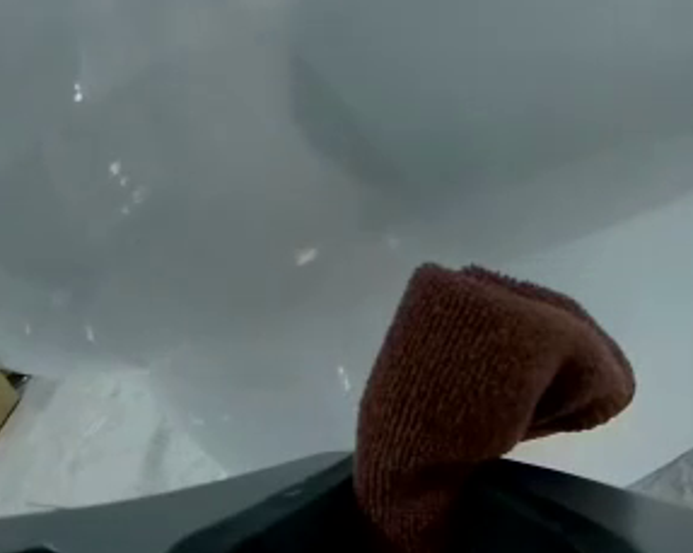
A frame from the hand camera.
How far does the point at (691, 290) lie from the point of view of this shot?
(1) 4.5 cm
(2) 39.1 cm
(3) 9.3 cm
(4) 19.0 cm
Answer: (4)
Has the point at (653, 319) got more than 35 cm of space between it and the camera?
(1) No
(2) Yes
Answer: (1)
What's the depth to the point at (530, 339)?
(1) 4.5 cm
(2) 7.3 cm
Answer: (2)
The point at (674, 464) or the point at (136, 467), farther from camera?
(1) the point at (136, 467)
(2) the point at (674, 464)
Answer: (1)
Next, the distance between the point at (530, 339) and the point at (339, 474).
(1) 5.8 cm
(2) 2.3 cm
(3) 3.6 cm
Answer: (1)
